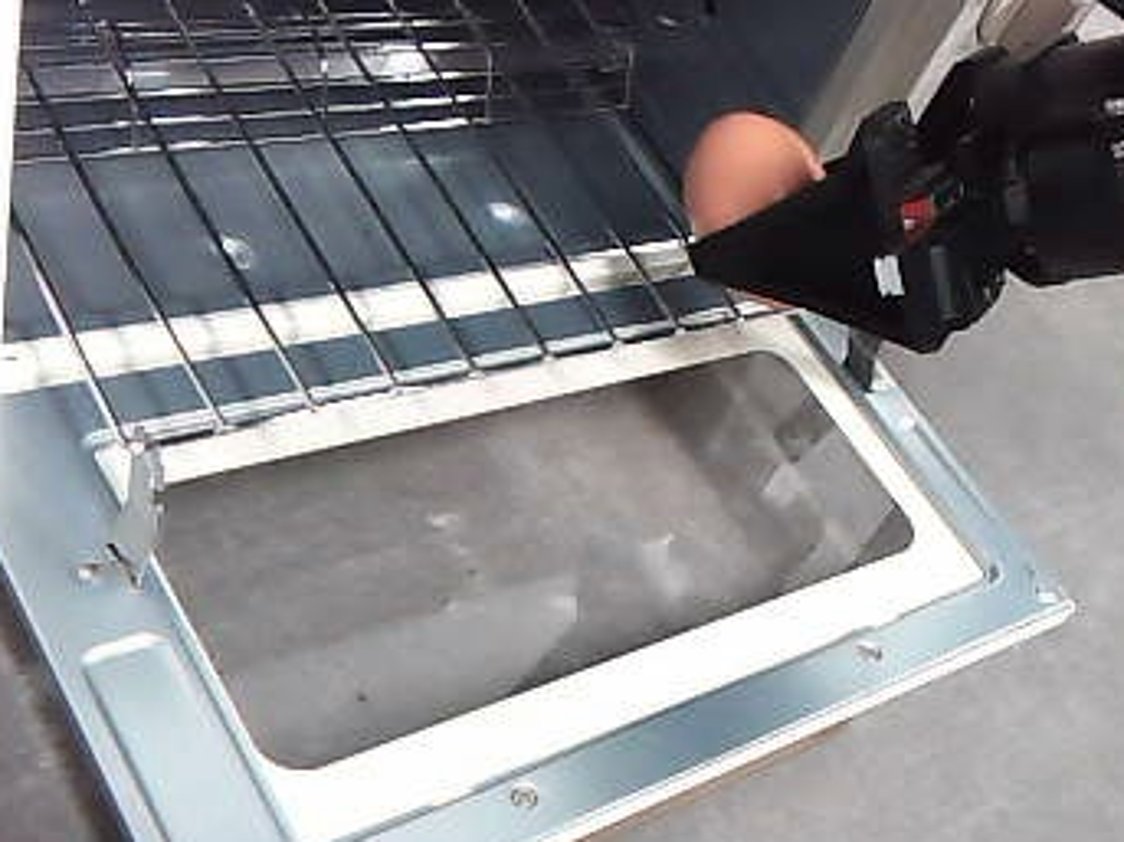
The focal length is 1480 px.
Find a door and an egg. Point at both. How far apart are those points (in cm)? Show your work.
Door: at (499, 578), depth ~ 45.3 cm
Egg: at (752, 165), depth ~ 45.0 cm
Offset across the image ~ 14.7 cm
Depth offset = 45.3 - 45.0 = 0.3 cm
Distance = sqrt(offset across the image**2 + depth offset**2) = sqrt(14.7**2 + 0.3**2) = 14.7 cm
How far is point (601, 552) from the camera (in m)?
0.47
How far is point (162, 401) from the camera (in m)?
0.39
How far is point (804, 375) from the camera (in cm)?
50.6
